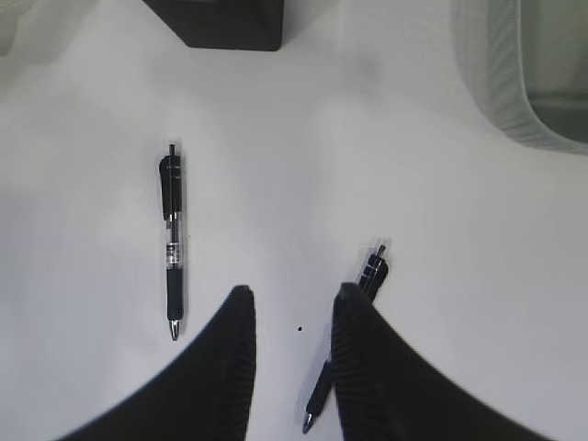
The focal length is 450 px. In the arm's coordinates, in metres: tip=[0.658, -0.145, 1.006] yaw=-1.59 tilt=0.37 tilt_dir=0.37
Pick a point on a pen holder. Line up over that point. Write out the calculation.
Pen holder: at (221, 22)
Going straight down, the gripper lands at: (327, 212)
Error right in the picture ~ -0.067 m
Error up in the picture ~ 0.126 m
Picture right, in the arm's axes = (cos(yaw), sin(yaw)) = (cos(-1.59), sin(-1.59)) = (-0.019, -1.000)
Picture up, in the arm's axes = (-sin(yaw), cos(yaw)) = (1.000, -0.019)
Move = error right * picture right + error up * picture up = -0.067 * (-0.019, -1.000) + 0.126 * (1.000, -0.019) = (0.127, 0.065) m
Target = tip + move = (0.658, -0.145) + (0.127, 0.065) = (0.785, -0.080) m
Length of the move = sqrt(0.127**2 + 0.065**2) = 0.143 m
Lined up to begin with (within 0.02 m)? 0.143 >= 0.02, so no
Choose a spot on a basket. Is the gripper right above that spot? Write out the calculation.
Basket: at (505, 92)
Going straight down, the gripper lands at: (327, 212)
Error right in the picture ~ 0.102 m
Error up in the picture ~ 0.076 m
Picture right, in the arm's axes = (cos(yaw), sin(yaw)) = (cos(-1.59), sin(-1.59)) = (-0.019, -1.000)
Picture up, in the arm's axes = (-sin(yaw), cos(yaw)) = (1.000, -0.019)
Move = error right * picture right + error up * picture up = 0.102 * (-0.019, -1.000) + 0.076 * (1.000, -0.019) = (0.074, -0.103) m
Target = tip + move = (0.658, -0.145) + (0.074, -0.103) = (0.732, -0.248) m
Length of the move = sqrt(0.074**2 + (-0.103)**2) = 0.127 m
Lined up (within 0.02 m)? 0.127 >= 0.02, so no
